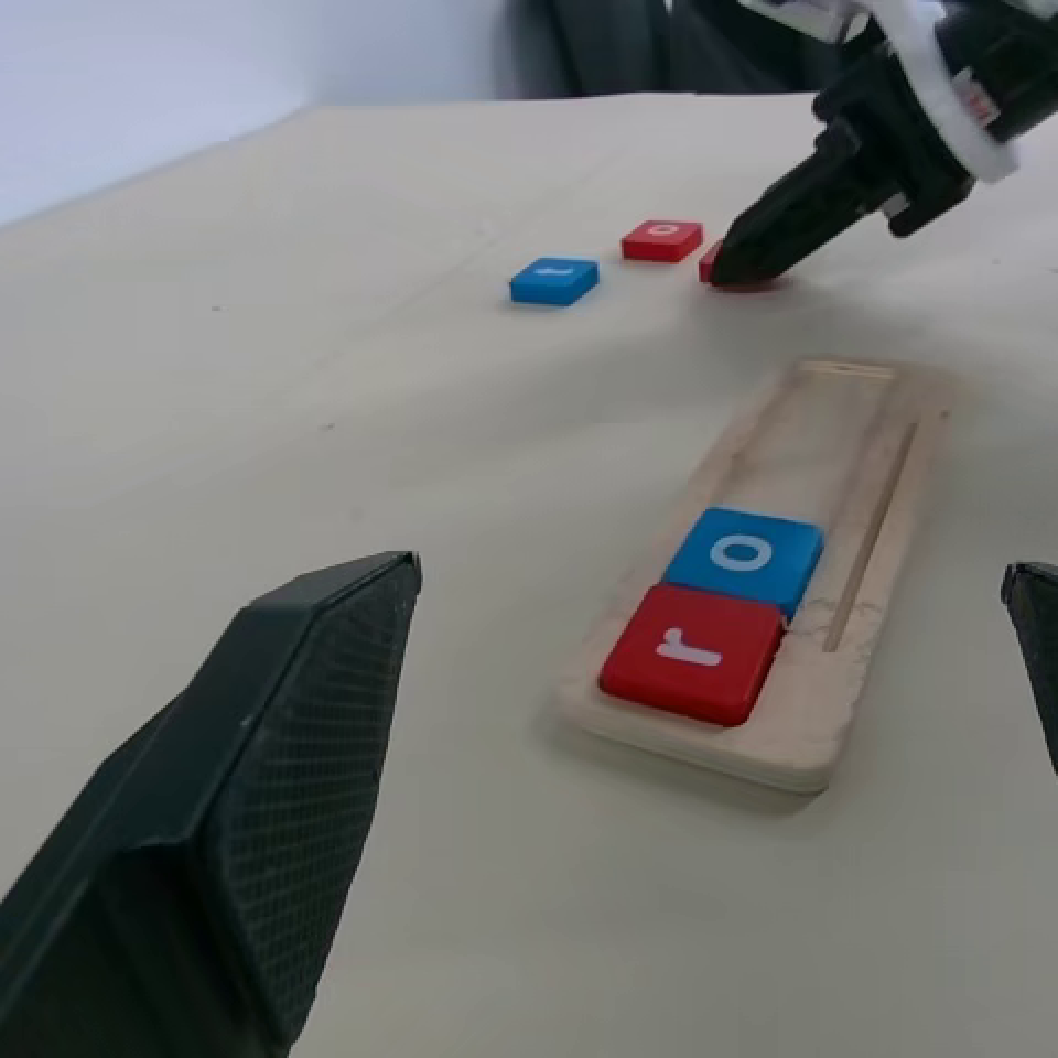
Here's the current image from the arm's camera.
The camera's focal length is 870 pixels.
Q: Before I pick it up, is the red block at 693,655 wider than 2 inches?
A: No
